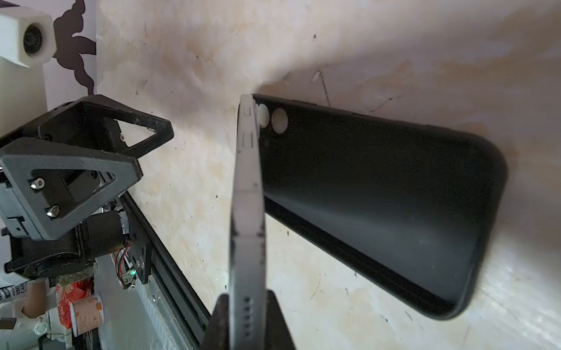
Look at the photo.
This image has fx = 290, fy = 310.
Question: The case seen at (380, 201) — depth (m)? Reply in plain English.
Answer: About 0.148 m.

Question: camera to point (184, 348) longer than camera to point (444, 273)?
Answer: yep

Question: Please report the distance between the lens and point (494, 27). [m] Reply in plain English.
Answer: Around 0.110 m.

Question: Of point (146, 243) and point (481, 180), which has the smaller depth? Reply in plain English.
Answer: Point (481, 180), by the look of it.

